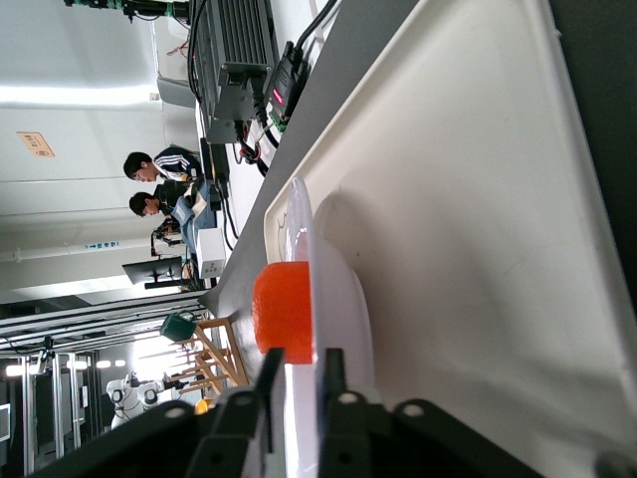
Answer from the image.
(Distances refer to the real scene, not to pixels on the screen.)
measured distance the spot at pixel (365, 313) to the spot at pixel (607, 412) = 4 inches
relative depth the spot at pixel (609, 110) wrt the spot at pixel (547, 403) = -1 inch
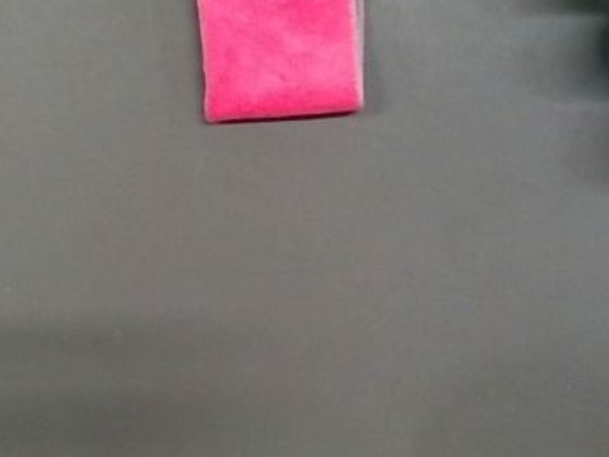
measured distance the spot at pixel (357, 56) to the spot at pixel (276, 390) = 11 inches
